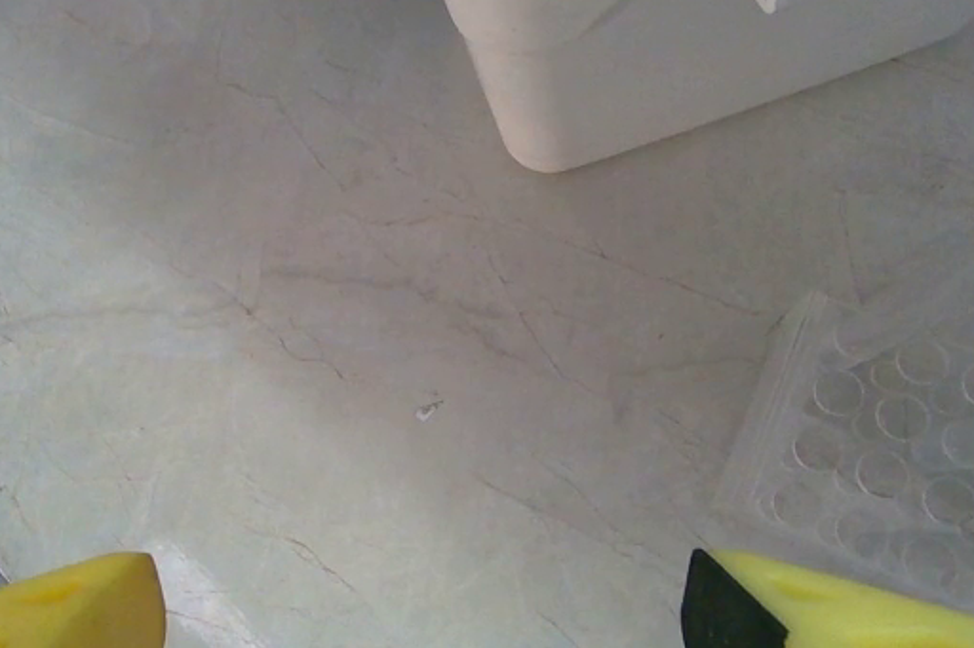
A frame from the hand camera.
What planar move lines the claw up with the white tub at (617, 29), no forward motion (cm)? 5.5 centimeters right; 5.1 centimeters up.
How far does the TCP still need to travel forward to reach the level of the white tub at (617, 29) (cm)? ~15.1 centimeters.
